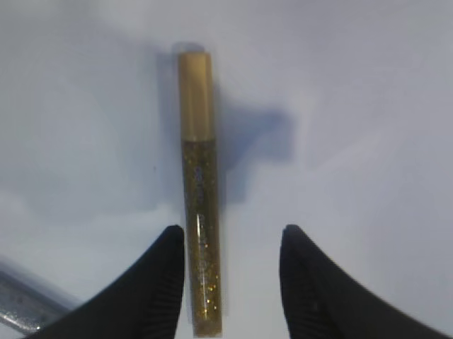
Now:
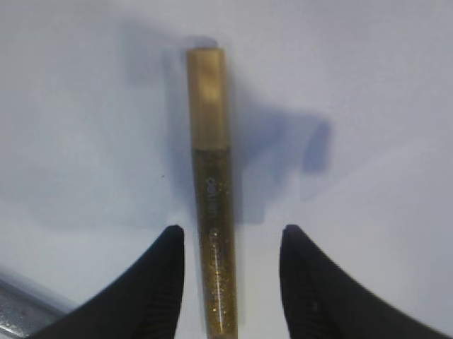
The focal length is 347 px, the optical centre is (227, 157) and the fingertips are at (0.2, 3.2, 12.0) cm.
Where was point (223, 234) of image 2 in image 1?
[208, 221]
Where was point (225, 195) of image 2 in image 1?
[211, 184]
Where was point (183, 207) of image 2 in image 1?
[172, 195]
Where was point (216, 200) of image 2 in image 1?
[203, 188]
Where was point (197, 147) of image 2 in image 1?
[186, 139]
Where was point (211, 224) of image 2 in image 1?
[197, 211]
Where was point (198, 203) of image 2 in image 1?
[186, 192]
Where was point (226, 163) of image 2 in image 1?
[212, 153]
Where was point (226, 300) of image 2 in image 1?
[211, 285]
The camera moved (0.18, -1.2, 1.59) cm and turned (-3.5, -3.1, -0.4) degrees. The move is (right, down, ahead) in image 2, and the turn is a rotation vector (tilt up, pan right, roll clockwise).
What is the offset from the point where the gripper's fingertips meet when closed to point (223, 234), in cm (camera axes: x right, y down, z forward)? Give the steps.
Match in image 1: (208, 221)
Lens distortion: small
Corrected for the turn = (208, 221) rotated by (3.5, 3.1, 0.4) degrees = (227, 199)
Disparity in y = 199 - 234 = -35 px
Pixels from centre = 199 - 157 = 42 px
Depth = (focal length * move down - pixels from centre * move ahead) / disparity = (347 * (-1.2) - 42 * 1.59) / (-35) = (-416.4 - 66.78) / (-35) = -483.18 / (-35) = 13.8 cm
Right of the camera = (x - centre x) * depth / focal length = (223 - 227) * 13.8 / 347 = -0.2 cm
Down from the camera = (y - centre y) * depth / focal length = (234 - 157) * 13.8 / 347 = 3.1 cm
From the fingertips = (right, down, depth) - fingertips = (-0.2, 3.1, 13.8) - (0.2, 3.2, 12.0) = (-0.4, -0.1, 1.8) cm
Is that point where the fingertips would close? no
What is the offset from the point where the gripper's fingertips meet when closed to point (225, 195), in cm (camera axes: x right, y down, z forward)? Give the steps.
Match in image 1: (211, 184)
Lens distortion: small
Corrected for the turn = (211, 184) rotated by (3.5, 3.1, 0.4) degrees = (230, 163)
Disparity in y = 163 - 195 = -32 px
Pixels from centre = 163 - 157 = 6 px
Depth = (focal length * move down - pixels from centre * move ahead) / disparity = (347 * (-1.2) - 6 * 1.59) / (-32) = (-416.4 - 9.54) / (-32) = -425.94 / (-32) = 13.3 cm
Right of the camera = (x - centre x) * depth / focal length = (225 - 227) * 13.3 / 347 = -0.1 cm
Down from the camera = (y - centre y) * depth / focal length = (195 - 157) * 13.3 / 347 = 1.5 cm
From the fingertips = (right, down, depth) - fingertips = (-0.1, 1.5, 13.3) - (0.2, 3.2, 12.0) = (-0.3, -1.7, 1.3) cm
Is that point where the fingertips would close? no
